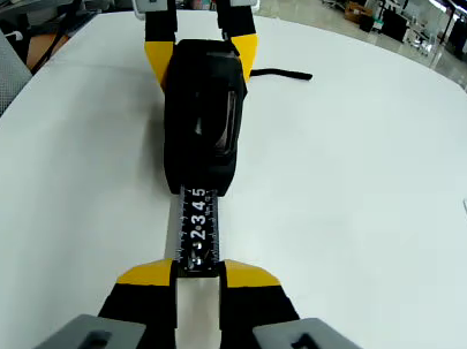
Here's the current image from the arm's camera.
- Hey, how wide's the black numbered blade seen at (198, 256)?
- approximately 2.1 centimeters
